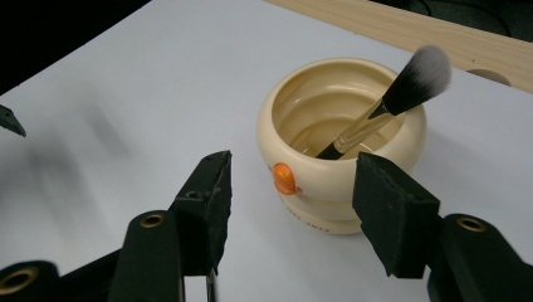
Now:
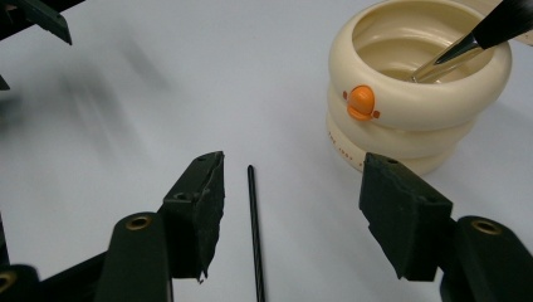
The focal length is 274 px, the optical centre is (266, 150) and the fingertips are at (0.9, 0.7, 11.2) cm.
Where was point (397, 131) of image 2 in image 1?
[322, 201]
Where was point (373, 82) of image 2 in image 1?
[290, 160]
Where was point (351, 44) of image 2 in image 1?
[270, 120]
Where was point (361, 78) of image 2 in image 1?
[278, 156]
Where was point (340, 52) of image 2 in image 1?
[262, 128]
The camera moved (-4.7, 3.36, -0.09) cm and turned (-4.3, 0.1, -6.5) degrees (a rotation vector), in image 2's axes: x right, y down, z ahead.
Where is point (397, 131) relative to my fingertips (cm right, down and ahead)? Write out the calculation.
Match in image 1: (322, 201)
Lens distortion: small
With the camera's turn undone = (322, 201) rotated by (4.3, -0.1, 6.5) degrees = (316, 186)
Disparity in x = 316 - 397 = -81 px
Pixels from centre = 316 - 266 = 50 px
Depth = (focal length * move right - pixels from centre * move ahead) / disparity = (274 * (-4.7) - 50 * (-0.09)) / (-81) = (-1287.8 - (-4.5)) / (-81) = -1283.3 / (-81) = 15.8 cm
Right of the camera = (x - centre x) * depth / focal length = (397 - 266) * 15.8 / 274 = 7.6 cm
Down from the camera = (y - centre y) * depth / focal length = (131 - 150) * 15.8 / 274 = -1.1 cm
Offset = (right, down, depth) - fingertips = (7.6, -1.1, 15.8) - (0.9, 0.7, 11.2) = (6.7, -1.8, 4.6) cm
Between the fingers? no
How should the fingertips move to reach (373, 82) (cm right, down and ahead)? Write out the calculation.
Match in image 1: (290, 160)
Lens distortion: small
With the camera's turn undone = (290, 160) rotated by (4.3, -0.1, 6.5) degrees = (289, 142)
Disparity in x = 289 - 373 = -84 px
Pixels from centre = 289 - 266 = 23 px
Depth = (focal length * move right - pixels from centre * move ahead) / disparity = (274 * (-4.7) - 23 * (-0.09)) / (-84) = (-1287.8 - (-2.07)) / (-84) = -1285.73 / (-84) = 15.3 cm
Right of the camera = (x - centre x) * depth / focal length = (373 - 266) * 15.3 / 274 = 6.0 cm
Down from the camera = (y - centre y) * depth / focal length = (82 - 150) * 15.3 / 274 = -3.8 cm
Offset = (right, down, depth) - fingertips = (6.0, -3.8, 15.3) - (0.9, 0.7, 11.2) = (5.1, -4.5, 4.1) cm
Between the fingers? no
